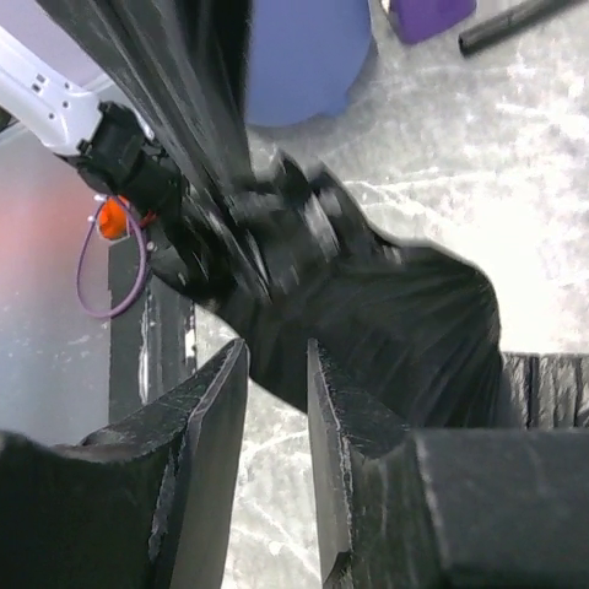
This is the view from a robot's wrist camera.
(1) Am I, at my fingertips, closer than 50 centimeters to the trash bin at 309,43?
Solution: yes
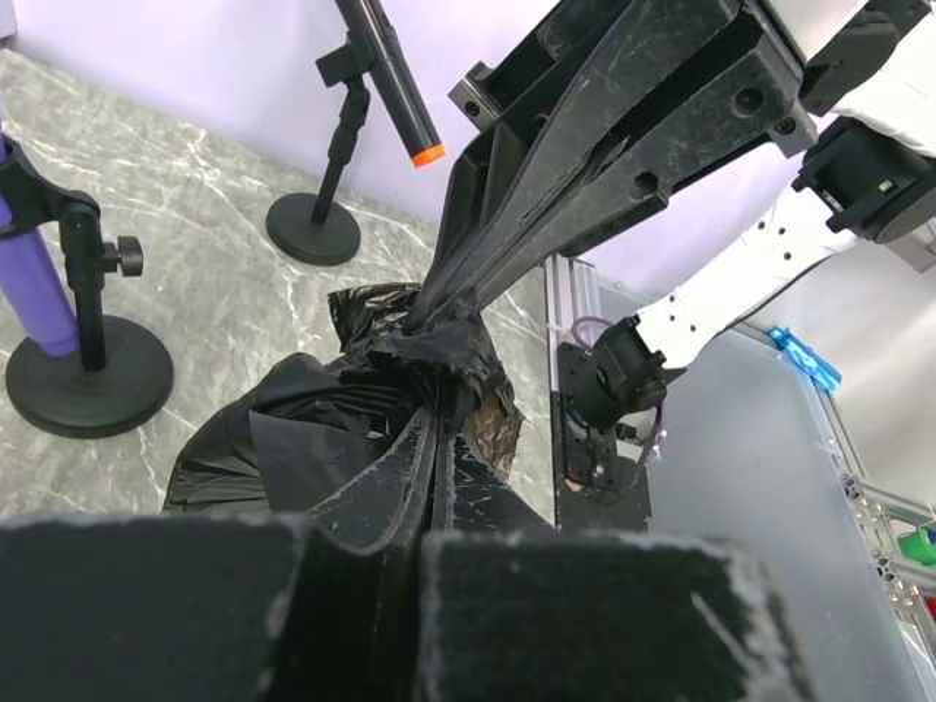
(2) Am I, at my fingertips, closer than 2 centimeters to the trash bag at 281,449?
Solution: no
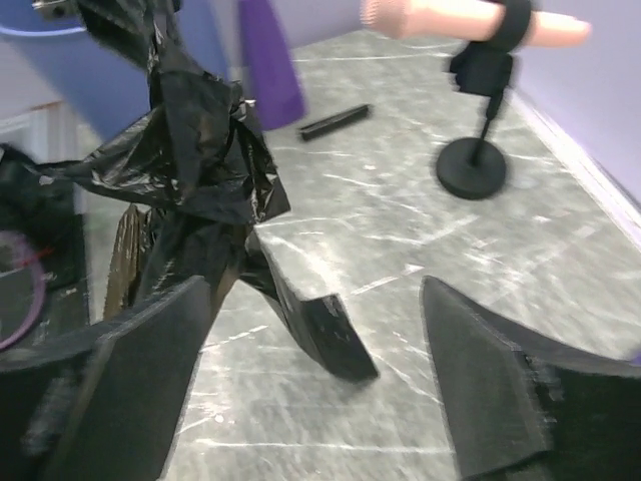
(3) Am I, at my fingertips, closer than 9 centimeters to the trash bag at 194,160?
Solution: yes
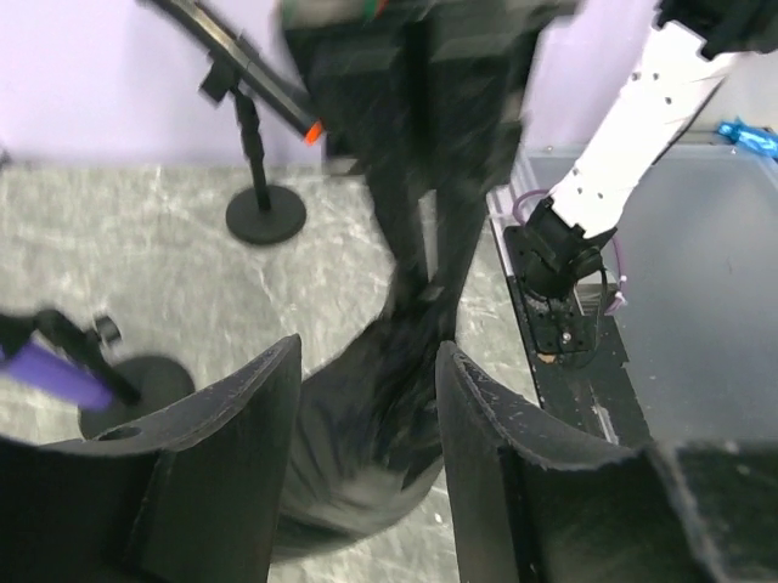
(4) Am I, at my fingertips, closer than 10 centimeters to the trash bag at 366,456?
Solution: yes
